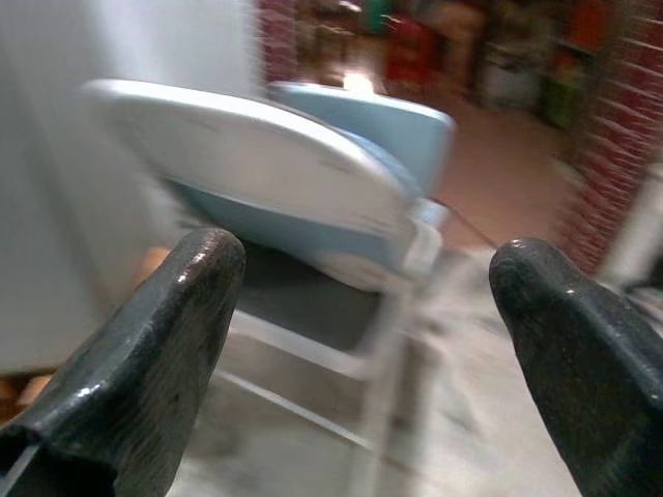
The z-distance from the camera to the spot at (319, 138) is 415 mm.
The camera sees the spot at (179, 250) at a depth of 86 mm.
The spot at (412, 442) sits 884 mm from the camera.
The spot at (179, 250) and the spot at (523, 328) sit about 74 mm from each other.
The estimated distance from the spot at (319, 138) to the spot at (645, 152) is 1012 mm.
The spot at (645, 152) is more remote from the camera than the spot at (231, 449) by 154 mm.
